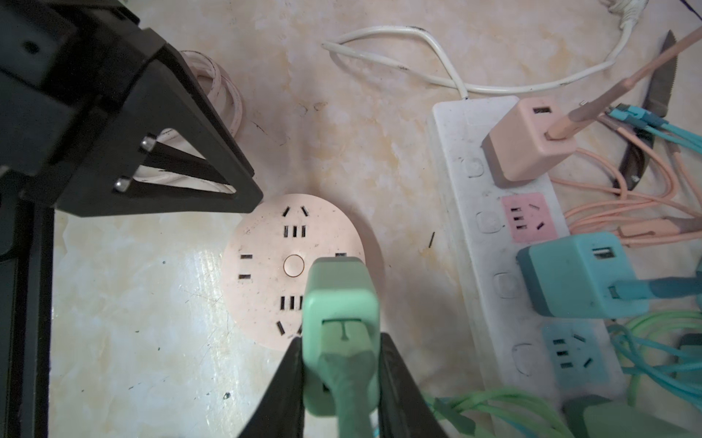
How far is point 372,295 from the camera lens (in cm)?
8.1

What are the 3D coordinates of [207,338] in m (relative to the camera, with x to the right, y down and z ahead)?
(-0.100, 0.089, 0.183)

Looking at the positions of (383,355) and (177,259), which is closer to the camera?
(383,355)

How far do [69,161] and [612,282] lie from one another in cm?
24.7

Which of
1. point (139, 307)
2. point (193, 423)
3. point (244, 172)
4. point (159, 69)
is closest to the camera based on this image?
point (159, 69)

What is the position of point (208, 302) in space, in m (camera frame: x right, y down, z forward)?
(-0.104, 0.067, 0.190)

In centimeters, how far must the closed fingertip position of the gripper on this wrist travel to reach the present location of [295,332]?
7.5

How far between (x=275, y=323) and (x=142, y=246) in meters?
0.134

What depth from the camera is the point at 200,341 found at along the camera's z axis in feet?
0.599

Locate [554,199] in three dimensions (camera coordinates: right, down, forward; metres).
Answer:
(0.161, -0.008, 0.186)

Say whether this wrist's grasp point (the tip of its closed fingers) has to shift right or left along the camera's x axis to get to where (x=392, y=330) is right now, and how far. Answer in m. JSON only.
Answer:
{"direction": "right", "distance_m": 0.038}

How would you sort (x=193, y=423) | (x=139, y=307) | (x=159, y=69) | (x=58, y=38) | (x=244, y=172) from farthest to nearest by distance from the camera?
(x=139, y=307), (x=193, y=423), (x=244, y=172), (x=159, y=69), (x=58, y=38)

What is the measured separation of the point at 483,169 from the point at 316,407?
0.186 m

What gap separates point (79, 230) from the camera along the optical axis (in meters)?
0.205

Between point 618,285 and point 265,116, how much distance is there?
269mm

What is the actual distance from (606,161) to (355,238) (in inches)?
9.07

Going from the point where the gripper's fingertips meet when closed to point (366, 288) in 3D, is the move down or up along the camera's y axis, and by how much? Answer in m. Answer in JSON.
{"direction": "up", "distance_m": 0.026}

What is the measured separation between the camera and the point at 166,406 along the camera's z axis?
171mm

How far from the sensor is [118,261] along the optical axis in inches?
7.82

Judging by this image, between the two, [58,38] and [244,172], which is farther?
[244,172]

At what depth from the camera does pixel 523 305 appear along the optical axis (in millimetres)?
164

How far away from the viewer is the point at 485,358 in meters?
0.169

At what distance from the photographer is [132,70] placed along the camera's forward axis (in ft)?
0.298

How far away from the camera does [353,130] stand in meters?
0.236

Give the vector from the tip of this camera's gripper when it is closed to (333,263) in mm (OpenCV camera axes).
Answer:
(-4, -29, 10)

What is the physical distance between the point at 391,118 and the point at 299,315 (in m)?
0.185

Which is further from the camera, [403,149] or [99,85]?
[403,149]
